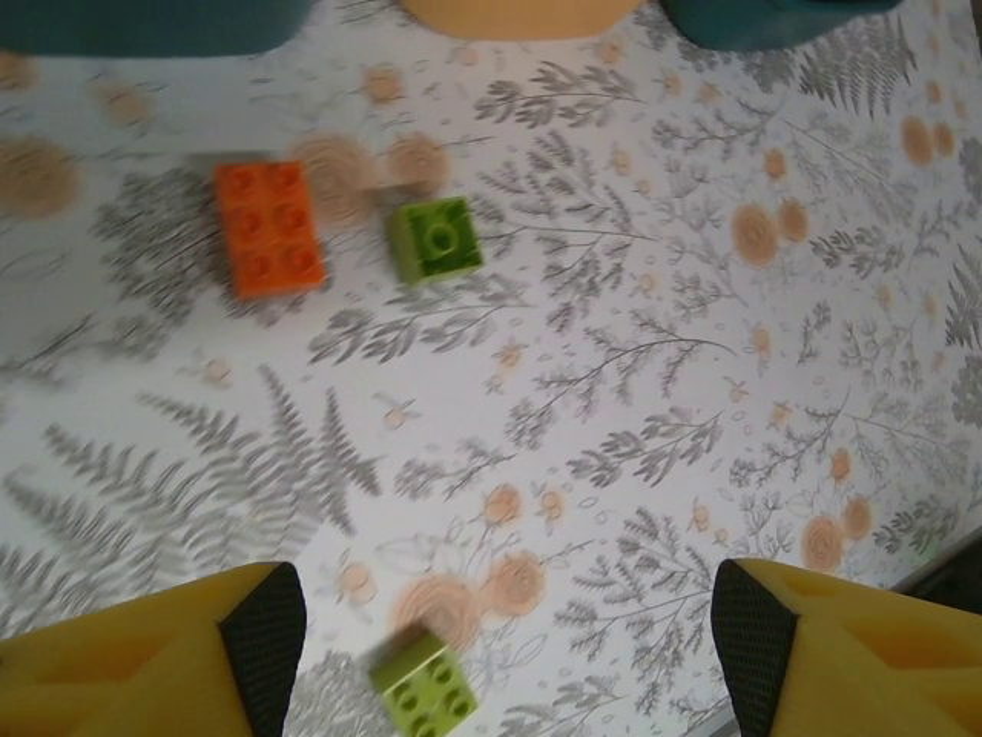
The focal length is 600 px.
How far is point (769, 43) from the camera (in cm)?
36.4
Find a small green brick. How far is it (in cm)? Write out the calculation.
Position in the image: (421, 684)
Opposite edges: (389, 710), (460, 670)
Span in pixels = sqrt((460 - 389)**2 + (710 - 670)**2) = 81 px
Real span ~ 3.1 cm
Depth = focal length * real span / span in pixels = 600 * 3.1 / 81 = 23.0 cm
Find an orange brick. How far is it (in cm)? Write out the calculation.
Position in the image: (264, 200)
Opposite edges: (258, 164), (282, 292)
Span in pixels = sqrt((282 - 258)**2 + (292 - 164)**2) = 130 px
Real span ~ 4.9 cm
Depth = focal length * real span / span in pixels = 600 * 4.9 / 130 = 22.6 cm
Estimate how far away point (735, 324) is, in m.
0.36
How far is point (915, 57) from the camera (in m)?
0.48
